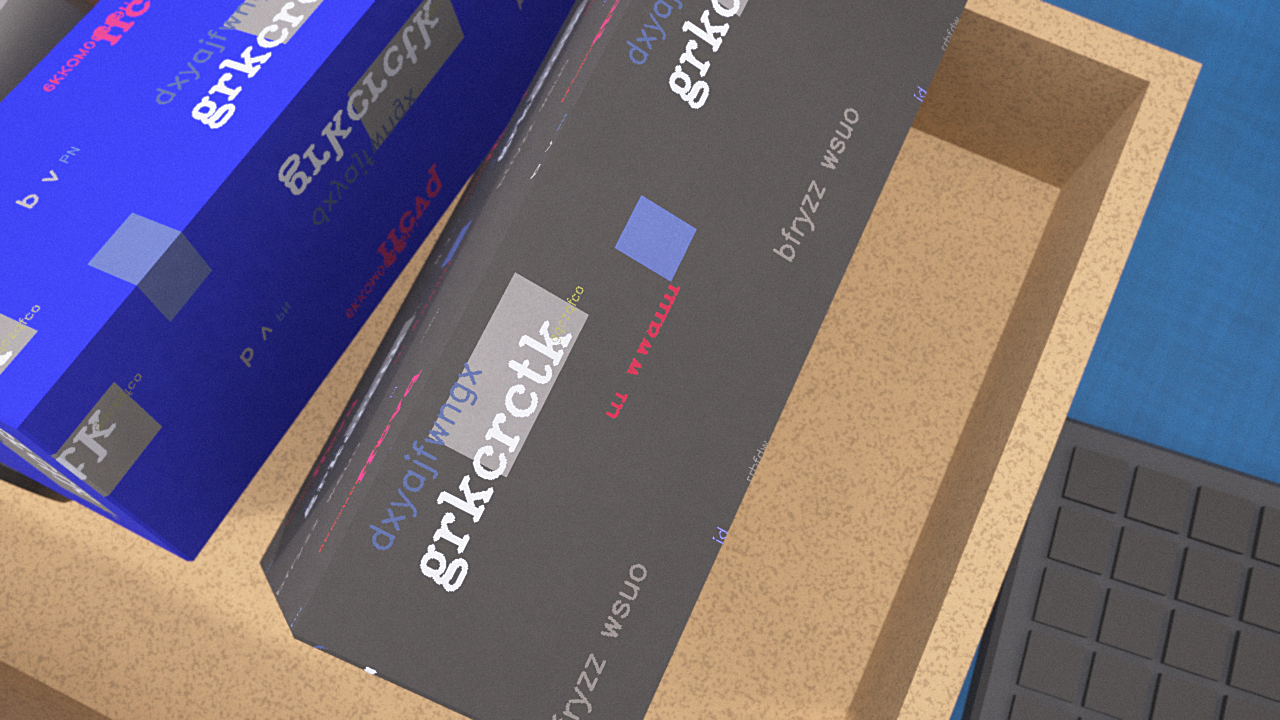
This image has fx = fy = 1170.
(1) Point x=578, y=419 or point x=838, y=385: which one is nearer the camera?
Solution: point x=578, y=419
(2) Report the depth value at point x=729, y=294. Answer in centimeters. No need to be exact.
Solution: around 23 cm
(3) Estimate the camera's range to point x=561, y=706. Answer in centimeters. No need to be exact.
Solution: around 21 cm
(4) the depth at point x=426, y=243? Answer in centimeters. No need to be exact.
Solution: around 38 cm
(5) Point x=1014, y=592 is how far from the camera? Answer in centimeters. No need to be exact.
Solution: around 34 cm
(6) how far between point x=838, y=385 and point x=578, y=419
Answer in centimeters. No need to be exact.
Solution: around 17 cm
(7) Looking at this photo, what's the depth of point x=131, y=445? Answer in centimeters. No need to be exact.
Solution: around 25 cm
